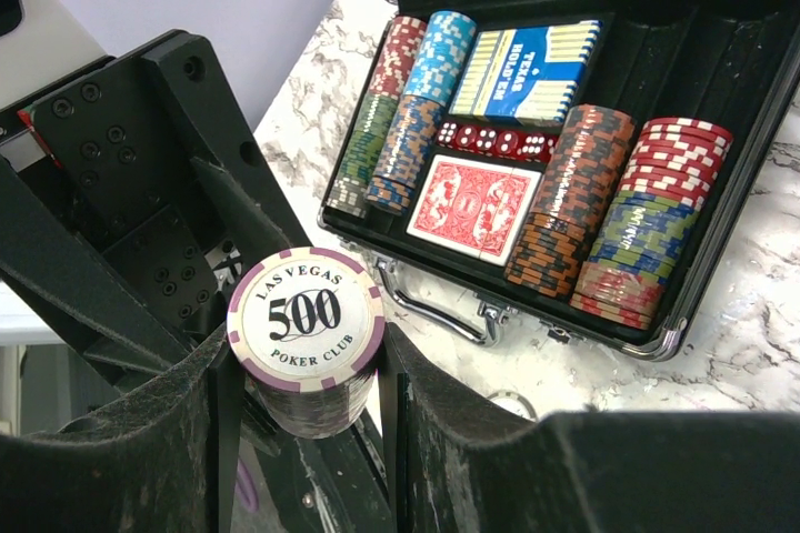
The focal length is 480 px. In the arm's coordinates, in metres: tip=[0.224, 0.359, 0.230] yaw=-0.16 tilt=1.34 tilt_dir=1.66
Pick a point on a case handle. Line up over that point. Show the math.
Case handle: at (437, 313)
Where the gripper would land: (582, 386)
Gap right in the picture ~ -0.092 m
Gap up in the picture ~ 0.062 m
Picture right, in the arm's axes = (cos(yaw), sin(yaw)) = (cos(-0.16), sin(-0.16)) = (0.987, -0.159)
Picture up, in the arm's axes = (-sin(yaw), cos(yaw)) = (0.159, 0.987)
Move = gap right * picture right + gap up * picture up = -0.092 * (0.987, -0.159) + 0.062 * (0.159, 0.987) = (-0.081, 0.076) m
Goal = tip + move = (0.224, 0.359) + (-0.081, 0.076) = (0.143, 0.435) m
Distance to move = sqrt((-0.081)**2 + 0.076**2) = 0.111 m
Lined up before moving (within 0.02 m)? 0.111 >= 0.02, so no
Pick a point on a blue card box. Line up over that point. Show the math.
Blue card box: at (526, 69)
Where the gripper would land: (582, 386)
Gap right in the picture ~ 0.014 m (as if seen from straight overhead; perspective puts the point's pixel left of the landing spot)
Gap up in the picture ~ 0.208 m
Picture right, in the arm's axes = (cos(yaw), sin(yaw)) = (cos(-0.16), sin(-0.16)) = (0.987, -0.159)
Picture up, in the arm's axes = (-sin(yaw), cos(yaw)) = (0.159, 0.987)
Move = gap right * picture right + gap up * picture up = 0.014 * (0.987, -0.159) + 0.208 * (0.159, 0.987) = (0.047, 0.203) m
Goal = tip + move = (0.224, 0.359) + (0.047, 0.203) = (0.271, 0.562) m
Distance to move = sqrt(0.047**2 + 0.203**2) = 0.208 m
Lined up before moving (within 0.02 m)? 0.208 >= 0.02, so no
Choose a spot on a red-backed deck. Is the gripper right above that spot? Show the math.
Red-backed deck: at (473, 205)
Where the gripper would land: (582, 386)
Gap right in the picture ~ -0.041 m
Gap up in the picture ~ 0.126 m
Picture right, in the arm's axes = (cos(yaw), sin(yaw)) = (cos(-0.16), sin(-0.16)) = (0.987, -0.159)
Picture up, in the arm's axes = (-sin(yaw), cos(yaw)) = (0.159, 0.987)
Move = gap right * picture right + gap up * picture up = -0.041 * (0.987, -0.159) + 0.126 * (0.159, 0.987) = (-0.020, 0.131) m
Goal = tip + move = (0.224, 0.359) + (-0.020, 0.131) = (0.204, 0.490) m
Distance to move = sqrt((-0.020)**2 + 0.131**2) = 0.133 m
Lined up (within 0.02 m)? 0.133 >= 0.02, so no
